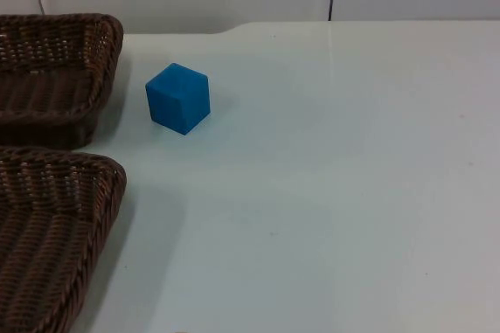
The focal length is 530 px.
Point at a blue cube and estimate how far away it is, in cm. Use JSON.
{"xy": [177, 98], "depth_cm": 55.2}
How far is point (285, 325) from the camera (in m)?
0.428
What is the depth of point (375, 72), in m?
0.642
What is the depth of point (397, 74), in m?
0.636
